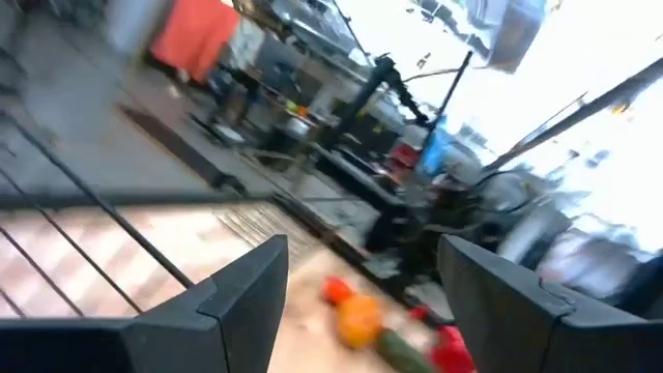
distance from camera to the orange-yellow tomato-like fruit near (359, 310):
483 millimeters
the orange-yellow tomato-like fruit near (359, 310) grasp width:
65 millimeters
